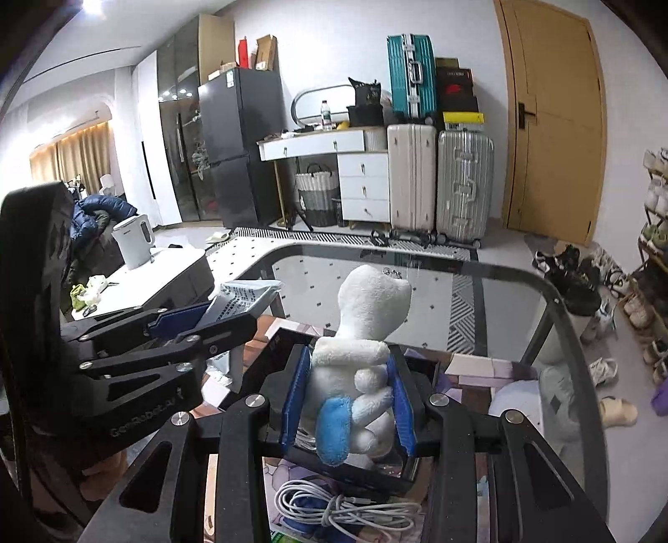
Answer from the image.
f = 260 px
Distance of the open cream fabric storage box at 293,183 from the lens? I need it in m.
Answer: not in frame
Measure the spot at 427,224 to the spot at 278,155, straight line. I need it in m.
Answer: approximately 1.18 metres
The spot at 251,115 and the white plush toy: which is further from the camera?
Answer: the spot at 251,115
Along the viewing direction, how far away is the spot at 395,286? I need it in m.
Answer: approximately 0.13 metres
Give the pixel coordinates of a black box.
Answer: 287,334
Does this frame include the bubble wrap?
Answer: no
